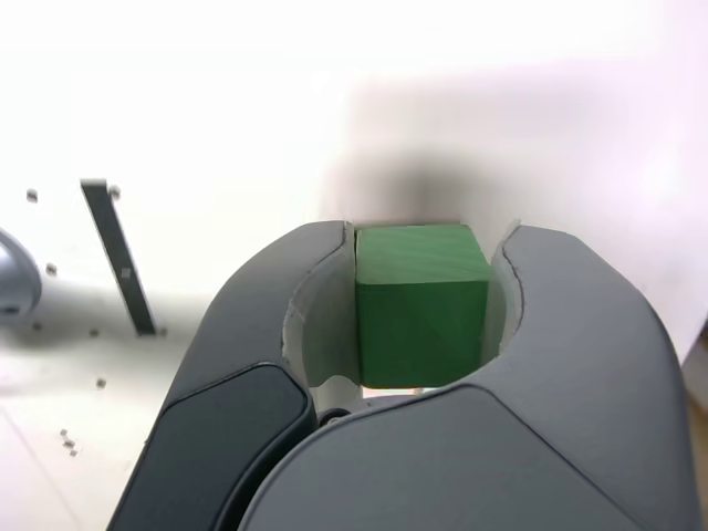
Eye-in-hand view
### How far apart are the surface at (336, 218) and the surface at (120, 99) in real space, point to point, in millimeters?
170 mm.

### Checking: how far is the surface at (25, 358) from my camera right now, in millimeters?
414 mm.

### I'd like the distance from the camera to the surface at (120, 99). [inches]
11.4 in.

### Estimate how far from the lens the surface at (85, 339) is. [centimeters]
40.1 cm.

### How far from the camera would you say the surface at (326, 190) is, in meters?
0.323 m.

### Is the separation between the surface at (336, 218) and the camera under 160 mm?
No.

